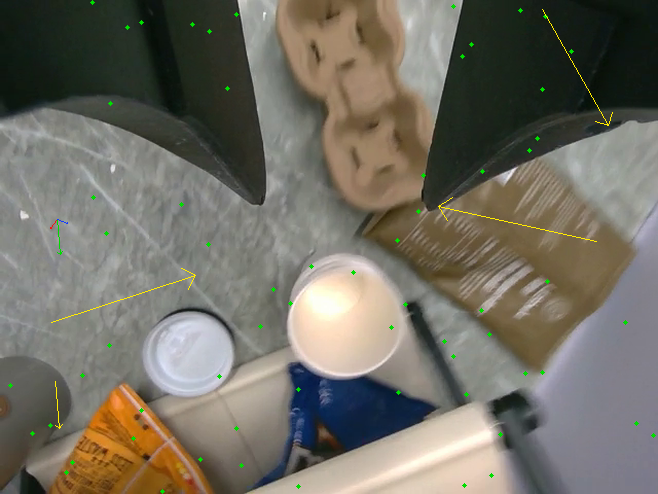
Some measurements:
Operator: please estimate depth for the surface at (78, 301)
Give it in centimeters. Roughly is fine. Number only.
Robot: 44
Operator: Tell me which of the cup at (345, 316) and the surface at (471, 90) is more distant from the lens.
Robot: cup at (345, 316)
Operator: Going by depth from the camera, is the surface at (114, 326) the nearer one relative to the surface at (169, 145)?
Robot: no
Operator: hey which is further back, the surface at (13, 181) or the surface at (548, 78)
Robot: surface at (13, 181)
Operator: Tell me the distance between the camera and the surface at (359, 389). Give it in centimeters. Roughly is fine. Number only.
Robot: 43
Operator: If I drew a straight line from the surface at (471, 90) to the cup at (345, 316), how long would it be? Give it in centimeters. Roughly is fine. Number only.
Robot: 29
